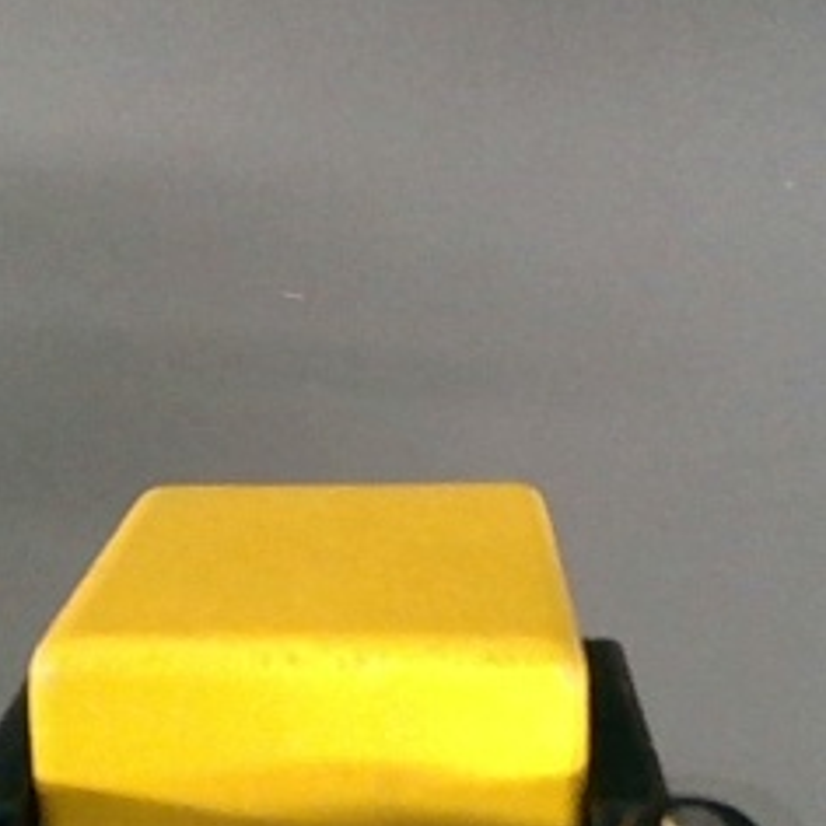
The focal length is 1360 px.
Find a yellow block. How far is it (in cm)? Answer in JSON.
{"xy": [309, 698], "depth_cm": 11.7}
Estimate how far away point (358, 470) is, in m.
0.41
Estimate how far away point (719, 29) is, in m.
0.38
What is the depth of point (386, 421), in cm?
40.8
